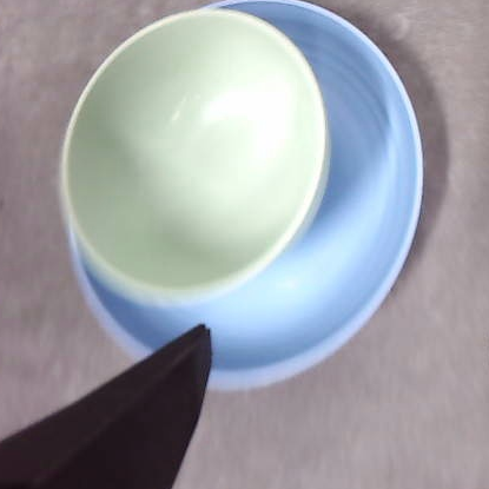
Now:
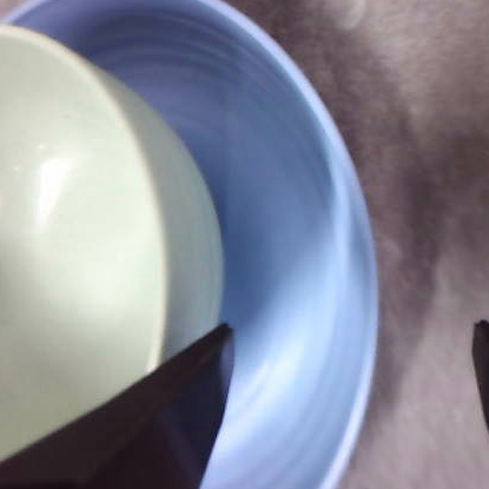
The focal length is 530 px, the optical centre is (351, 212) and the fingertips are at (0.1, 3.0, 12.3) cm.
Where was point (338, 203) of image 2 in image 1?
[392, 132]
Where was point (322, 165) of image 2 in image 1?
[382, 111]
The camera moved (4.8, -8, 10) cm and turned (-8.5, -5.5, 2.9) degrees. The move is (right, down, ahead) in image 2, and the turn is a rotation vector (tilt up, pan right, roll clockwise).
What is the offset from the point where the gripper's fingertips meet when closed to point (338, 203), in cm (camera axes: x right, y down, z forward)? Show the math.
Same point in image 1: (392, 132)
Lens distortion: small
With the camera's turn undone = (392, 132) rotated by (8.5, 5.5, -2.9) degrees = (440, 44)
Disparity in y = 44 - 203 = -159 px
Pixels from centre = 44 - 212 = -168 px
Depth = (focal length * move down - pixels from centre * move ahead) / disparity = (530 * (-8) - (-168) * 10) / (-159) = (-4240 - (-1680)) / (-159) = -2560 / (-159) = 16.1 cm
Right of the camera = (x - centre x) * depth / focal length = (338 - 351) * 16.1 / 530 = -0.4 cm
Down from the camera = (y - centre y) * depth / focal length = (203 - 212) * 16.1 / 530 = -0.3 cm
Offset = (right, down, depth) - fingertips = (-0.4, -0.3, 16.1) - (0.1, 3.0, 12.3) = (-0.5, -3.3, 3.8) cm
Between the fingers? no
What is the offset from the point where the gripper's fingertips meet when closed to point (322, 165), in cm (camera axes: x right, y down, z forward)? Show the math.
Same point in image 1: (382, 111)
Lens distortion: small
With the camera's turn undone = (382, 111) rotated by (8.5, 5.5, -2.9) degrees = (428, 22)
Disparity in y = 22 - 165 = -143 px
Pixels from centre = 22 - 212 = -190 px
Depth = (focal length * move down - pixels from centre * move ahead) / disparity = (530 * (-8) - (-190) * 10) / (-143) = (-4240 - (-1900)) / (-143) = -2340 / (-143) = 16.4 cm
Right of the camera = (x - centre x) * depth / focal length = (322 - 351) * 16.4 / 530 = -0.9 cm
Down from the camera = (y - centre y) * depth / focal length = (165 - 212) * 16.4 / 530 = -1.5 cm
Offset = (right, down, depth) - fingertips = (-0.9, -1.5, 16.4) - (0.1, 3.0, 12.3) = (-1.0, -4.5, 4.1) cm
Between the fingers? no
